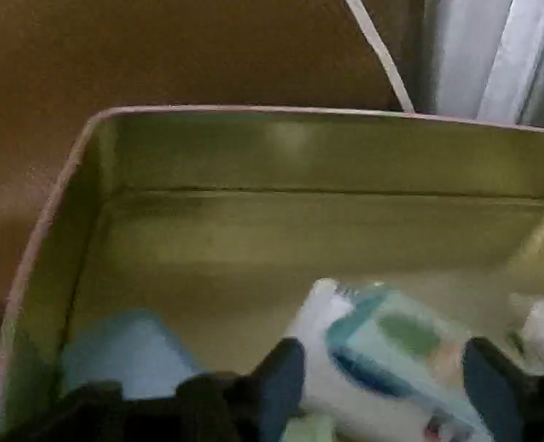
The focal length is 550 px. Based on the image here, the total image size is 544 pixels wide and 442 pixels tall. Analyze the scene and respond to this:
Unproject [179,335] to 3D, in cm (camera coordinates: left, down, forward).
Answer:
(4.5, 5.3, 25.2)

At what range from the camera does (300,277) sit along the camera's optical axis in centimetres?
28.4

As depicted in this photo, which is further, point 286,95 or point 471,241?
point 286,95

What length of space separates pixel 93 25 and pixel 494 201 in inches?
10.38

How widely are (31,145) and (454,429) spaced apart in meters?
0.272

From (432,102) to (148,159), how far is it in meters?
0.257

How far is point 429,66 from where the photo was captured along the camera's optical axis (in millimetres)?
418

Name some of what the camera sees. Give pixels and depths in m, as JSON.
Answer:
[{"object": "brown lid", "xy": [146, 14], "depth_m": 0.279}, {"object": "tin", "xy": [321, 154], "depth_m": 0.297}, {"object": "tissue pack", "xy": [386, 365], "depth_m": 0.212}, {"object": "blue cloth", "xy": [124, 349], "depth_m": 0.196}]

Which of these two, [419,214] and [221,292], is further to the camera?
[419,214]

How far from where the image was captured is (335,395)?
20.8cm

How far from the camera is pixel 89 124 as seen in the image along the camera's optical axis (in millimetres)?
258

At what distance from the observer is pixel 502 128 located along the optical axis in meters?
0.288

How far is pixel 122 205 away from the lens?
0.302 metres

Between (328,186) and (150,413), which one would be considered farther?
(328,186)

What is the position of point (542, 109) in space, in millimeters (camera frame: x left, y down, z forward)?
(-212, -91, 386)

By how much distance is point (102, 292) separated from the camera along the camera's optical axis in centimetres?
26.6

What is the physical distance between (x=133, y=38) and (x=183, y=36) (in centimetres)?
2.9

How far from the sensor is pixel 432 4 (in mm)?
395
